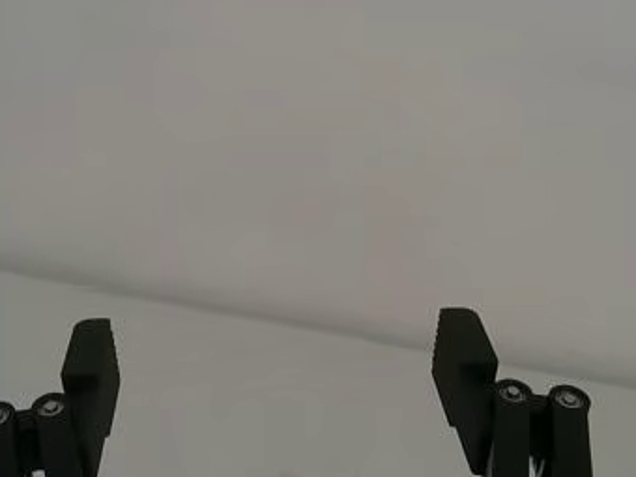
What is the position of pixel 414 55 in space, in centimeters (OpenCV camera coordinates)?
(5.2, -10.0, 41.2)

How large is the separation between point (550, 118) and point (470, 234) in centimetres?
8.2

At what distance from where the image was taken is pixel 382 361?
0.458m

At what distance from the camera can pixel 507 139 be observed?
42.9 cm

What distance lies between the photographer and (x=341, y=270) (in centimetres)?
47.9

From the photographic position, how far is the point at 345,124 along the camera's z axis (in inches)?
17.09

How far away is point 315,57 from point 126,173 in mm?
142

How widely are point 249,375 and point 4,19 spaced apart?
0.260 metres

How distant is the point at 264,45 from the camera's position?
1.369ft

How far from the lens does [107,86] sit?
1.441ft

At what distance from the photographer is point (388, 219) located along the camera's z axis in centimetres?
45.9

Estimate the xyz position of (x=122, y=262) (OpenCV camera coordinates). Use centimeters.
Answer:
(-13.5, 1.7, 49.7)

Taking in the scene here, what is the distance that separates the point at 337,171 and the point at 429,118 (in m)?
0.061

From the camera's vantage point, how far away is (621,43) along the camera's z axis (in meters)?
0.400

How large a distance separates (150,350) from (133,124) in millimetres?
141

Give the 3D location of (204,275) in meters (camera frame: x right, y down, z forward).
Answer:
(-0.077, 0.025, 0.494)

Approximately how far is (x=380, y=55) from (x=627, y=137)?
0.142 m

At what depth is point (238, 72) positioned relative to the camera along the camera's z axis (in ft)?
1.396
